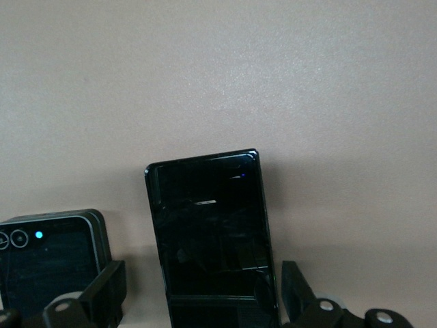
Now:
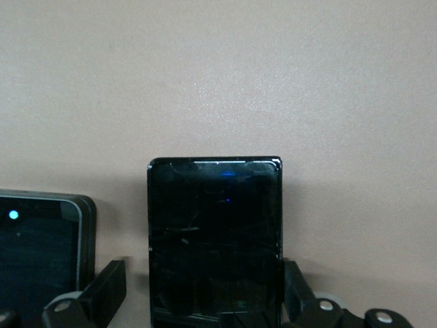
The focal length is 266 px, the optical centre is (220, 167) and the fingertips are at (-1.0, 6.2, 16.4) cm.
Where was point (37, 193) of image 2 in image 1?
[53, 213]
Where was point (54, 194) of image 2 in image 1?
[67, 212]
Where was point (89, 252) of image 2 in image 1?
[105, 254]
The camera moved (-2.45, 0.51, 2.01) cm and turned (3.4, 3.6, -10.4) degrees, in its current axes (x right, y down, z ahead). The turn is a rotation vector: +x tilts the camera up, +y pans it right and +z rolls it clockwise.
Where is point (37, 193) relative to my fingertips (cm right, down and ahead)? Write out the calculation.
Match in image 1: (53, 213)
Lens distortion: small
Without the rotation = (53, 213) rotated by (-3.4, -3.6, 10.4) degrees = (20, 197)
Disparity in x = 20 - 37 = -17 px
Pixels from centre = 20 - 220 = -200 px
Depth = (focal length * move right - pixels from centre * move ahead) / disparity = (266 * (-2.45) - (-200) * 2.01) / (-17) = (-651.7 - (-402)) / (-17) = -249.7 / (-17) = 14.7 cm
Right of the camera ≈ -10.3 cm
Down from the camera ≈ 1.5 cm
From the fingertips = (right, down, depth) - fingertips = (-10.3, 1.5, 14.7) - (-1.0, 6.2, 16.4) = (-9.3, -4.7, -1.7) cm
Would the fingertips close on that exact spot? no
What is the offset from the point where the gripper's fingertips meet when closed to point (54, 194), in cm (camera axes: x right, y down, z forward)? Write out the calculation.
Match in image 1: (67, 212)
Lens distortion: small
Without the rotation = (67, 212) rotated by (-3.4, -3.6, 10.4) degrees = (35, 199)
Disparity in x = 35 - 54 = -19 px
Pixels from centre = 35 - 220 = -185 px
Depth = (focal length * move right - pixels from centre * move ahead) / disparity = (266 * (-2.45) - (-185) * 2.01) / (-19) = (-651.7 - (-371.85)) / (-19) = -279.85 / (-19) = 14.7 cm
Right of the camera = (x - centre x) * depth / focal length = (54 - 220) * 14.7 / 266 = -9.2 cm
Down from the camera = (y - centre y) * depth / focal length = (194 - 167) * 14.7 / 266 = 1.5 cm
From the fingertips = (right, down, depth) - fingertips = (-9.2, 1.5, 14.7) - (-1.0, 6.2, 16.4) = (-8.2, -4.7, -1.7) cm
Would the fingertips close on that exact spot? no
